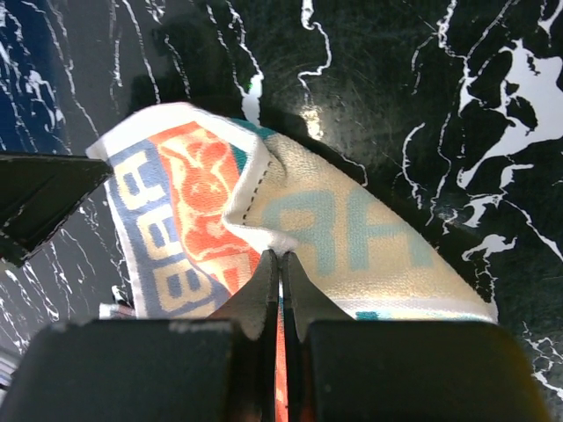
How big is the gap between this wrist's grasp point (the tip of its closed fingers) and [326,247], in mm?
25

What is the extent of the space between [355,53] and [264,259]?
0.322 feet

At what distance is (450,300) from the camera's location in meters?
0.151

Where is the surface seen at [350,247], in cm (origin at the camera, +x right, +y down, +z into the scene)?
(3.0, 1.5, 16.0)

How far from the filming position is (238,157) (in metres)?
0.193

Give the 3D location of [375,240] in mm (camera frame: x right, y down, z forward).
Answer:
(42, 12, 159)

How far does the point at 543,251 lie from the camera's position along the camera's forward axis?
5.85 inches

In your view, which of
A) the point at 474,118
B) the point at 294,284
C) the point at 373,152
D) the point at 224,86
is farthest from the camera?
the point at 224,86

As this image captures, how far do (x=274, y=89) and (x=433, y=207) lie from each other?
0.097 m

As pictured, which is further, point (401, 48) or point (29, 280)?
point (29, 280)

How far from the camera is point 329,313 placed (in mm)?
83

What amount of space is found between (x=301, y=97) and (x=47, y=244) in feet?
1.077

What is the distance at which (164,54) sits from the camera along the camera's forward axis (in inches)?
7.71

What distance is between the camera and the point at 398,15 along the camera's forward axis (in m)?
0.138

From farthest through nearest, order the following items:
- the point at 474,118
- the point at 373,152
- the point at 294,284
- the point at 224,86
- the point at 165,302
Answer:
the point at 165,302, the point at 224,86, the point at 373,152, the point at 474,118, the point at 294,284

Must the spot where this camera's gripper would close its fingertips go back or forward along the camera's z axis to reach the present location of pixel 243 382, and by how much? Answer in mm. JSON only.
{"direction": "back", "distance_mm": 100}

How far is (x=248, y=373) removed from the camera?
52mm

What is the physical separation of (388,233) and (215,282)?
0.137 meters

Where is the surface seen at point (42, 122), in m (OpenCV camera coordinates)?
(-0.195, -0.074, 0.274)

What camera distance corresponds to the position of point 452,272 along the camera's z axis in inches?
6.13

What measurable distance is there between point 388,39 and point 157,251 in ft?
0.668

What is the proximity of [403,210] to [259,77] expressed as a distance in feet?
0.324

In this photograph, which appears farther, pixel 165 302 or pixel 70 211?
pixel 165 302

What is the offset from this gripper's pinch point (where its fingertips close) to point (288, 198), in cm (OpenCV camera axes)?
(0.4, -2.7, 2.1)

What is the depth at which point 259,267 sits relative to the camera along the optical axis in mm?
124

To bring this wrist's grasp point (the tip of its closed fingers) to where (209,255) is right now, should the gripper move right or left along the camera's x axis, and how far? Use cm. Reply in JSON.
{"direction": "left", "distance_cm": 4.7}

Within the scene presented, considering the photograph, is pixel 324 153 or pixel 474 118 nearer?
pixel 474 118
